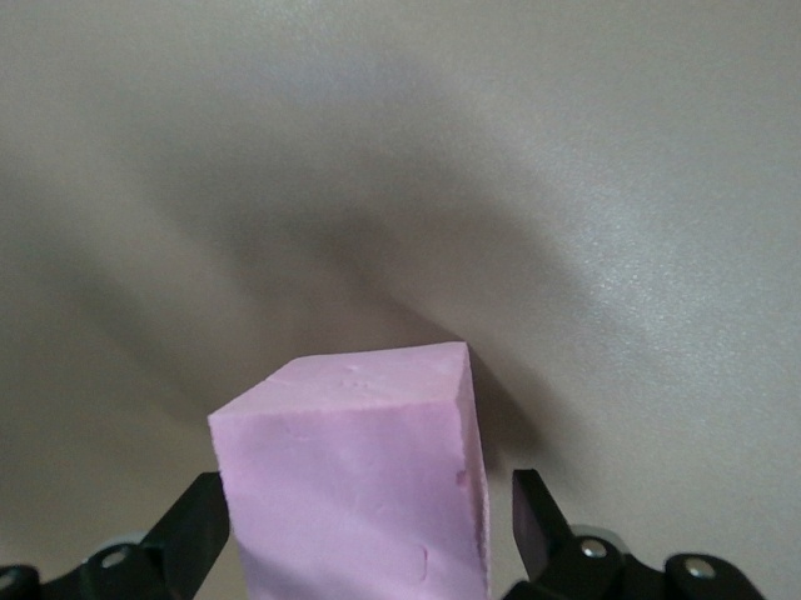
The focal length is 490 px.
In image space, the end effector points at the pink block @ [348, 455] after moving up.
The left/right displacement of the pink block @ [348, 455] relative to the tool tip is 0.3 centimetres left.
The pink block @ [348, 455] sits 11.5 centimetres from the camera.
